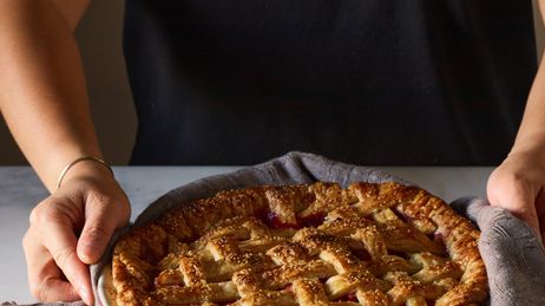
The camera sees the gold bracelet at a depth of 1.82 metres.
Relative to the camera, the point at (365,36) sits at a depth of 2.12 metres.
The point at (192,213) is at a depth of 1.80 metres.
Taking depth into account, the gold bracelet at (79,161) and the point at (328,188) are 0.27 metres apart.
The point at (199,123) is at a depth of 2.18 metres.
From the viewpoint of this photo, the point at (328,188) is 1.85 metres away.
